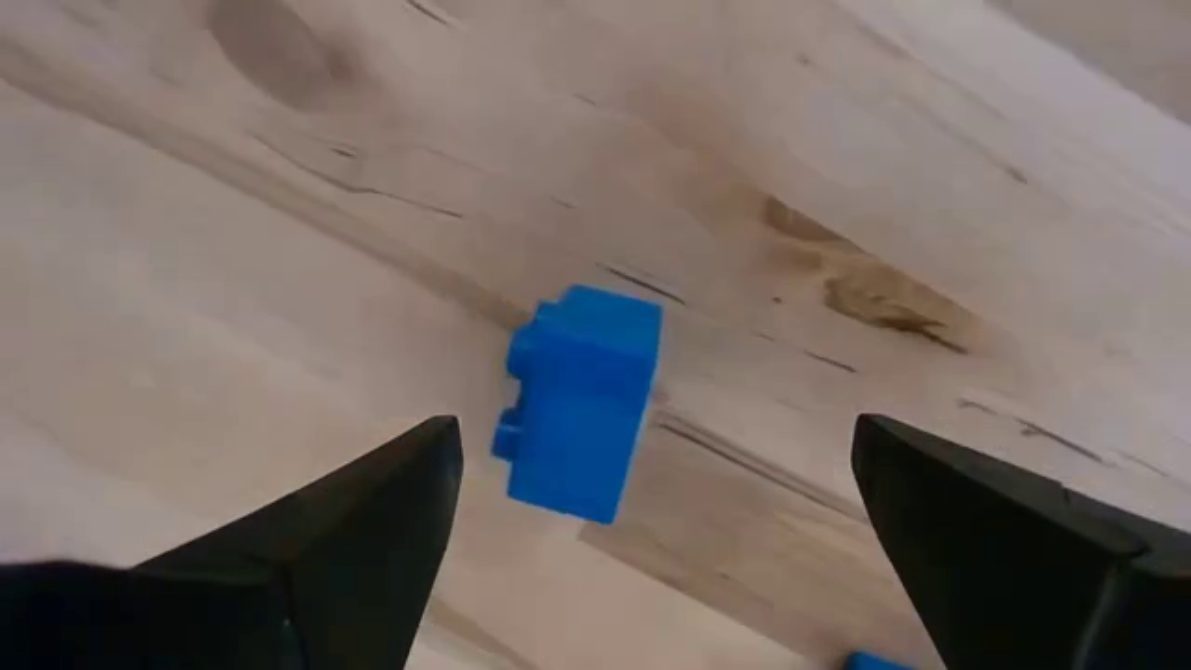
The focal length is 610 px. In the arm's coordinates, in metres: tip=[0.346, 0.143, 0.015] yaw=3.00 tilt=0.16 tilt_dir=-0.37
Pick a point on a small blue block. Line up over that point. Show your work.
Small blue block: pixel (581, 399)
Spot straight below the gripper: (673, 388)
Gap right in the picture ~ -0.014 m
Gap up in the picture ~ 0.009 m
Picture right, in the arm's axes = (cos(yaw), sin(yaw)) = (cos(3.00), sin(3.00)) = (-0.990, 0.141)
Picture up, in the arm's axes = (-sin(yaw), cos(yaw)) = (-0.141, -0.990)
Move = gap right * picture right + gap up * picture up = -0.014 * (-0.990, 0.141) + 0.009 * (-0.141, -0.990) = (0.013, -0.011) m
New position = tip + move = (0.346, 0.143) + (0.013, -0.011) = (0.359, 0.132) m
Distance to move = sqrt(0.013**2 + (-0.011)**2) = 0.017 m
Already lined up (within 0.02 m)? 0.017 < 0.02, so yes
